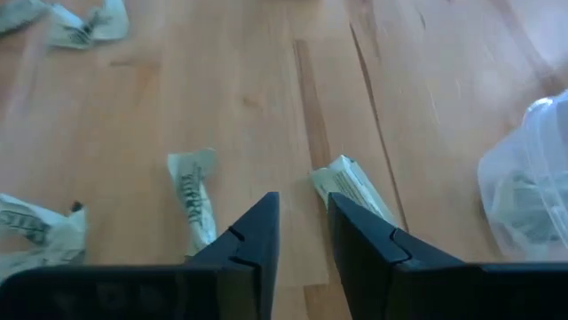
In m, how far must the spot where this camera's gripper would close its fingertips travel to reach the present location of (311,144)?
0.07

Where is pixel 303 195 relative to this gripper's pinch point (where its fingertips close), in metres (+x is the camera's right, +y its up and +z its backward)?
(0.001, -0.002, -0.049)

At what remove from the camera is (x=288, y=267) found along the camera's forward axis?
5.65 inches

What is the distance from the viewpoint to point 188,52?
193mm

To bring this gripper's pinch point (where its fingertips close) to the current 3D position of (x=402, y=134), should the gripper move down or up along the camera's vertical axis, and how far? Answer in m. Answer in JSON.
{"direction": "up", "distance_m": 0.033}

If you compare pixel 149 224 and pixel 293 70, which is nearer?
pixel 149 224

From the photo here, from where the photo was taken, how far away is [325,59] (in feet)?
0.64

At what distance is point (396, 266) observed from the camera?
0.196ft

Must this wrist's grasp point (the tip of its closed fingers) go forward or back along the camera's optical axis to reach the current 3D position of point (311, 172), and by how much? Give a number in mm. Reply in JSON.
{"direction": "forward", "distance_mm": 54}

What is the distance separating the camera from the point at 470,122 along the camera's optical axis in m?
0.18

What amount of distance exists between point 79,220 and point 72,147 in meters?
0.06

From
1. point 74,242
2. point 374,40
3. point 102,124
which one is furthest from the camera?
point 374,40

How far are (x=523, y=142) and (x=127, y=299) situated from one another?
15.8 centimetres

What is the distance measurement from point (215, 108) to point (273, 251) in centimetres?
11.7

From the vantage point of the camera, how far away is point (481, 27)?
0.21m

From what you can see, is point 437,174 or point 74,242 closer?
point 74,242

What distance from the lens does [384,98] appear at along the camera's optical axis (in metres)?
0.19

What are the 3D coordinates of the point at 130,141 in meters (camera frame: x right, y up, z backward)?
(-0.088, 0.009, -0.166)

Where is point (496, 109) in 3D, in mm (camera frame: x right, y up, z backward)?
(139, 31, -186)

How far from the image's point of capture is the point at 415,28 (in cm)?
21.1

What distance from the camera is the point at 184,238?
0.15m

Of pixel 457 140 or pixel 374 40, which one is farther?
pixel 374 40

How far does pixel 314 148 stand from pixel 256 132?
3.6cm

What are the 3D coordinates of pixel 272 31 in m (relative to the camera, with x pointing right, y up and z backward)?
(-0.008, 0.089, -0.204)

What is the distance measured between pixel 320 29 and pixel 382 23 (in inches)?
1.86

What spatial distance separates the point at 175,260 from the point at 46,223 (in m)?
0.06

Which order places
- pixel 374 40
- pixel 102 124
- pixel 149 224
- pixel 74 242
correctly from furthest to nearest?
pixel 374 40 > pixel 102 124 > pixel 149 224 > pixel 74 242
